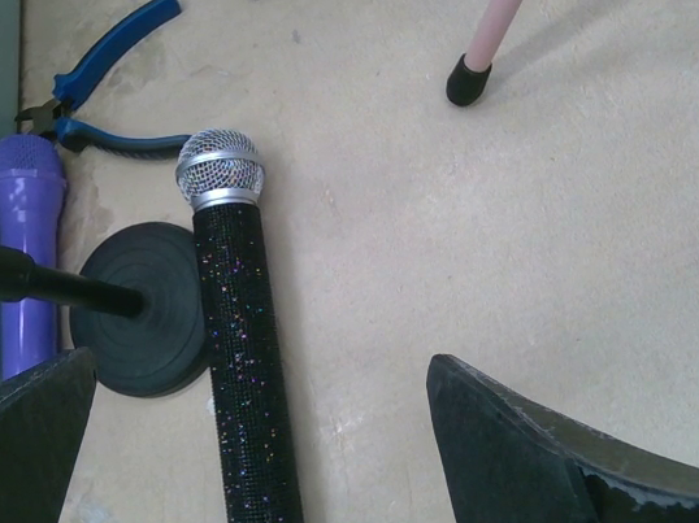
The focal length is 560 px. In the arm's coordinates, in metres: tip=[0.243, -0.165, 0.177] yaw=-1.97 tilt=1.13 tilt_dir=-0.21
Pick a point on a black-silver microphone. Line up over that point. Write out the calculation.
Black-silver microphone: pixel (221, 175)
Where the gripper would land: (386, 389)
Gap right in the picture: about -0.076 m
Gap up in the picture: about 0.112 m
Picture right, in the arm's axes = (cos(yaw), sin(yaw)) = (cos(-1.97), sin(-1.97)) = (-0.389, -0.921)
Picture up, in the arm's axes = (-sin(yaw), cos(yaw)) = (0.921, -0.389)
Move = gap right * picture right + gap up * picture up = -0.076 * (-0.389, -0.921) + 0.112 * (0.921, -0.389) = (0.133, 0.026) m
Goal = tip + move = (0.243, -0.165) + (0.133, 0.026) = (0.376, -0.139) m
Distance to move = sqrt(0.133^2 + 0.026^2) = 0.136 m
Lined up before the move (within 0.02 m)? 0.136 >= 0.02, so no
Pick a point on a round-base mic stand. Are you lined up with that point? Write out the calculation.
Round-base mic stand: pixel (133, 296)
Where the gripper would land: (386, 389)
Gap right in the picture: about -0.142 m
Gap up in the picture: about 0.054 m
Picture right, in the arm's axes = (cos(yaw), sin(yaw)) = (cos(-1.97), sin(-1.97)) = (-0.389, -0.921)
Picture up, in the arm's axes = (-sin(yaw), cos(yaw)) = (0.921, -0.389)
Move = gap right * picture right + gap up * picture up = -0.142 * (-0.389, -0.921) + 0.054 * (0.921, -0.389) = (0.105, 0.110) m
Goal = tip + move = (0.243, -0.165) + (0.105, 0.110) = (0.348, -0.055) m
Distance to move = sqrt(0.105^2 + 0.110^2) = 0.152 m
Lined up (within 0.02 m)? 0.152 >= 0.02, so no
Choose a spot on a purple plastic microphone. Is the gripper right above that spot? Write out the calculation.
Purple plastic microphone: pixel (26, 179)
Where the gripper would land: (386, 389)
Gap right in the picture: about -0.217 m
Gap up in the picture: about 0.132 m
Picture right, in the arm's axes = (cos(yaw), sin(yaw)) = (cos(-1.97), sin(-1.97)) = (-0.389, -0.921)
Picture up, in the arm's axes = (-sin(yaw), cos(yaw)) = (0.921, -0.389)
Move = gap right * picture right + gap up * picture up = -0.217 * (-0.389, -0.921) + 0.132 * (0.921, -0.389) = (0.206, 0.149) m
Goal = tip + move = (0.243, -0.165) + (0.206, 0.149) = (0.449, -0.016) m
Distance to move = sqrt(0.206^2 + 0.149^2) = 0.254 m
Lined up (within 0.02 m)? 0.254 >= 0.02, so no
